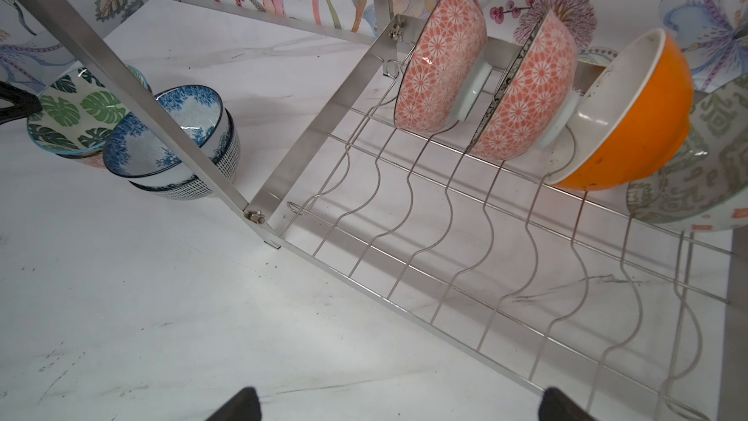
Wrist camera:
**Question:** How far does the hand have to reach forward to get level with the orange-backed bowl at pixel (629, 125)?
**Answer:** about 13.3 cm

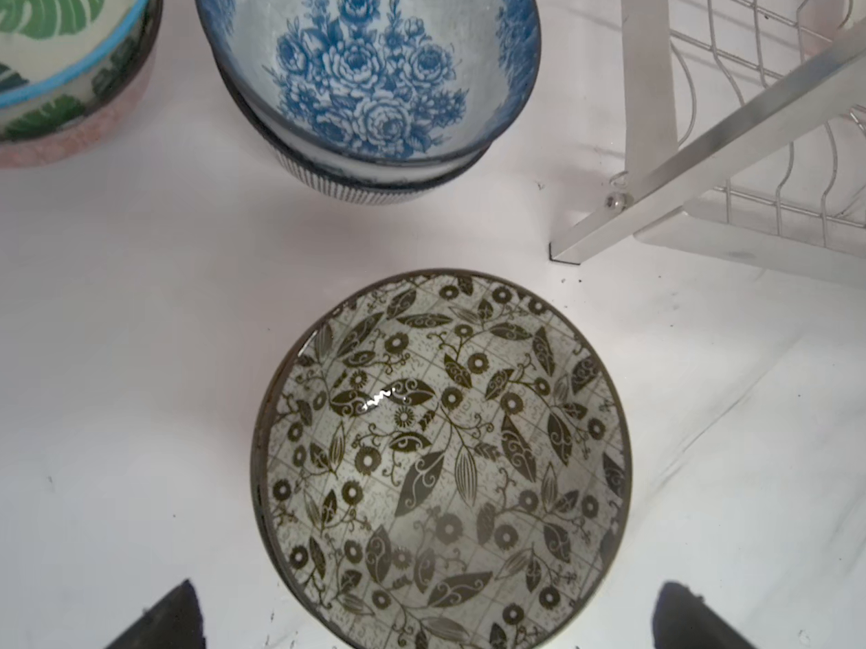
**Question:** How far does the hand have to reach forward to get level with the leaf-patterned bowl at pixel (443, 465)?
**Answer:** about 8.6 cm

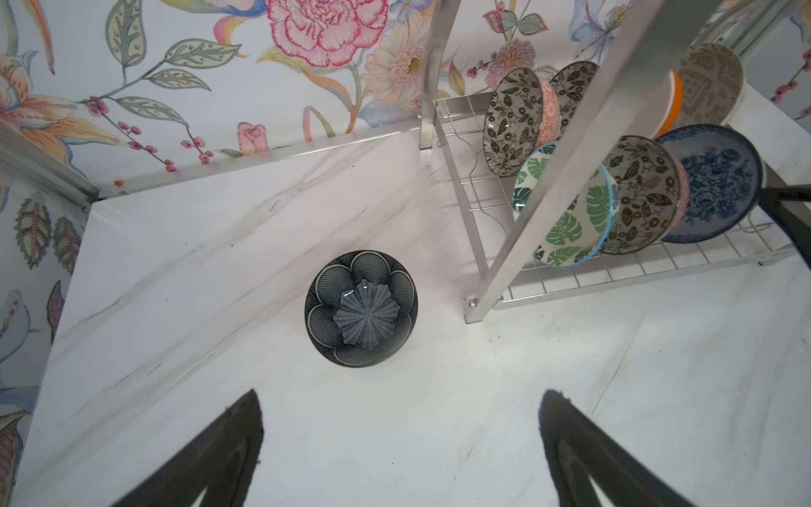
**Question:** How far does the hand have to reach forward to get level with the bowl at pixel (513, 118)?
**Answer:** about 35.9 cm

